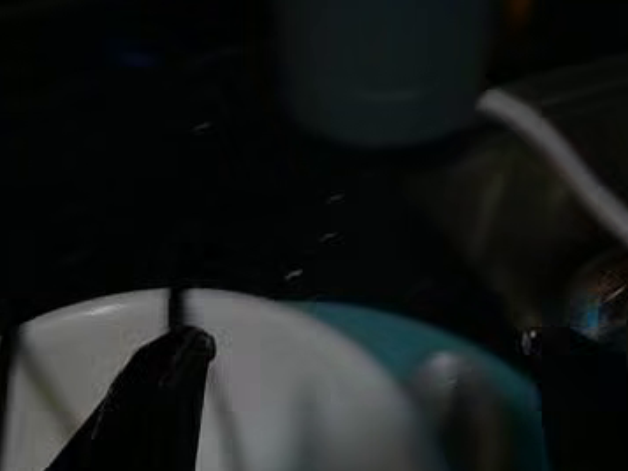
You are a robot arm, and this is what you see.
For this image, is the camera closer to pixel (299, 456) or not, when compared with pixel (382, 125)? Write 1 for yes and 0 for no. 1
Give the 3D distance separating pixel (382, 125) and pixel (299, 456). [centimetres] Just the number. 21.2
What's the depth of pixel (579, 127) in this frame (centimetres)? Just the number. 42.6
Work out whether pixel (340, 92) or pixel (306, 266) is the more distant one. pixel (340, 92)
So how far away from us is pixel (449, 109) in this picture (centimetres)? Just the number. 37.2
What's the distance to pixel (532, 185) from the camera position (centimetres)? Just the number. 41.9
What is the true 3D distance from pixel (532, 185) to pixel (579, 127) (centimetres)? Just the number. 4.7
